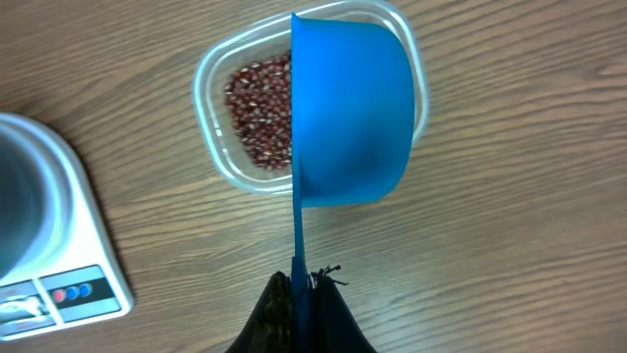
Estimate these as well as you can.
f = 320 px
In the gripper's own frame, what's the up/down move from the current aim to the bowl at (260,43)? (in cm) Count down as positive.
-6.3
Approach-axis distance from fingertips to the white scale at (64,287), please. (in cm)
16.4
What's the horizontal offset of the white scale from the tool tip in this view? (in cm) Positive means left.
+24.6
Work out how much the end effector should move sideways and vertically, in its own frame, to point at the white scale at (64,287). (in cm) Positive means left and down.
[+24.6, +16.0]
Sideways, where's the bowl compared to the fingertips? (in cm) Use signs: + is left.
+3.7
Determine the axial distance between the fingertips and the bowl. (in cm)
16.9
